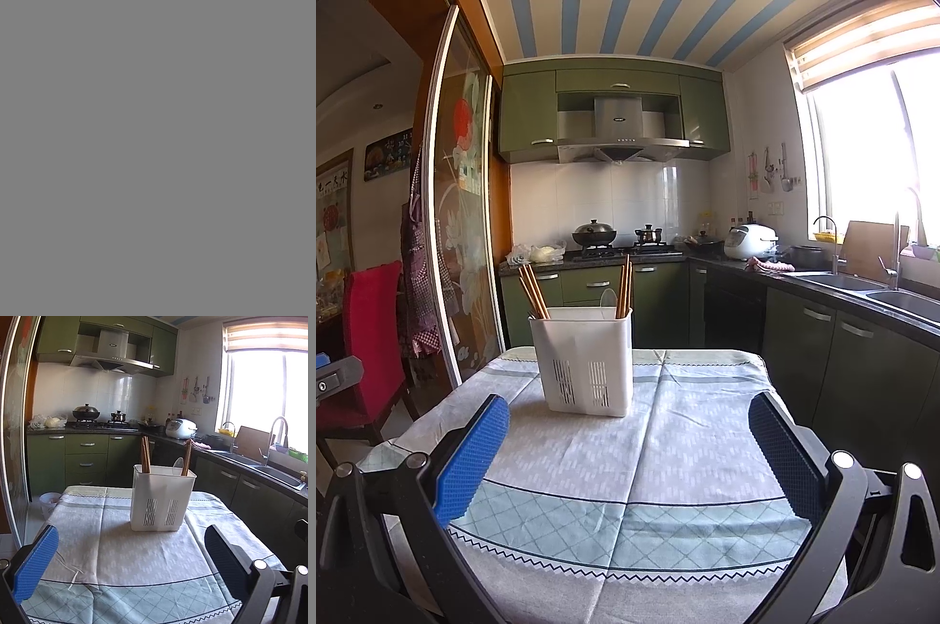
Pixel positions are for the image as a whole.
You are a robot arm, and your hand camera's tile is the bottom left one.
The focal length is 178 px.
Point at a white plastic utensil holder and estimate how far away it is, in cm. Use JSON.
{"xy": [161, 499], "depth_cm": 40.7}
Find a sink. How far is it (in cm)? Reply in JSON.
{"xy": [277, 473], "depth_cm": 99.9}
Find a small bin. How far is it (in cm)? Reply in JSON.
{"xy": [49, 502], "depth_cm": 156.9}
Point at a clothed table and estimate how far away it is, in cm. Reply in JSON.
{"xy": [133, 563], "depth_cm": 33.3}
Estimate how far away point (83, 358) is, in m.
1.586
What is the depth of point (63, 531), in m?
0.399
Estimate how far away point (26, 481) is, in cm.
164.5
